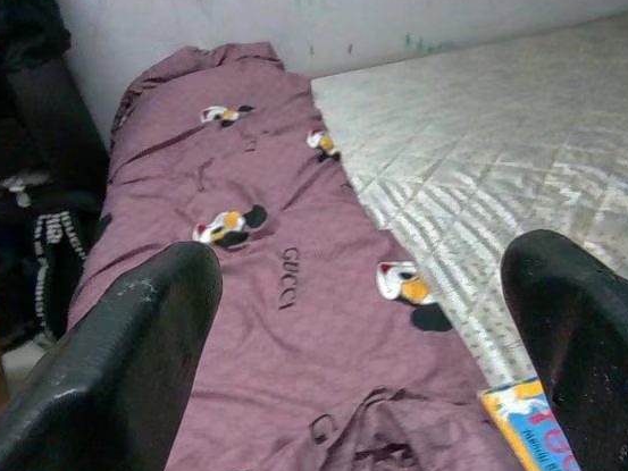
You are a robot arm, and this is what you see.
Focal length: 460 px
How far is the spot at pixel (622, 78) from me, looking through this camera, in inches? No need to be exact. It's about 41 inches away.
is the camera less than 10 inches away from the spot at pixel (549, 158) No.
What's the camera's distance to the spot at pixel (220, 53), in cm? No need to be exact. Estimated at 127 centimetres.
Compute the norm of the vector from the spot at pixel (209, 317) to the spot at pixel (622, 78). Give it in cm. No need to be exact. They're about 126 centimetres apart.
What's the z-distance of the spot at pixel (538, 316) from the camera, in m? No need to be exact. Depth: 0.08 metres.
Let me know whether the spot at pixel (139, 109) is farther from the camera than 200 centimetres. No.
